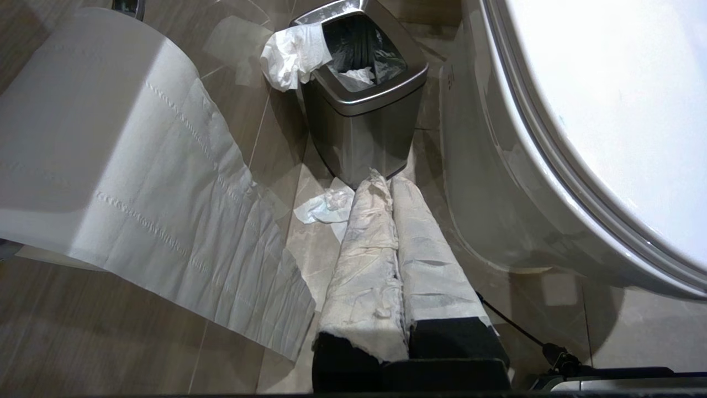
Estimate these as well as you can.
what is the distance from camera to pixel column 299, row 296 minus the distance to the toilet-paper strip located at column 165, row 193
A: 187 mm
B: 505 mm
C: 307 mm
C: 307 mm

please estimate depth for pixel column 578, row 309
A: 6859 mm
B: 665 mm
C: 1448 mm
D: 3151 mm
B: 665 mm

How far away from the viewer does pixel column 53, row 35 sit?
A: 16 mm
B: 70 mm
C: 34 mm
D: 145 mm
D: 145 mm

What's the depth to pixel column 89, row 316?
A: 250 mm
B: 404 mm
A: 250 mm

How far into the scene is pixel column 285, row 194, counting from the camera?
A: 340 mm
B: 168 mm
C: 688 mm
C: 688 mm

What's the distance to pixel column 557, row 130 from the camera position?
A: 68 mm
B: 194 mm
C: 115 mm
D: 327 mm
D: 327 mm

From this vantage point, how far off is pixel column 495, row 113?
A: 1281 mm
B: 421 mm
C: 242 mm
D: 735 mm
B: 421 mm

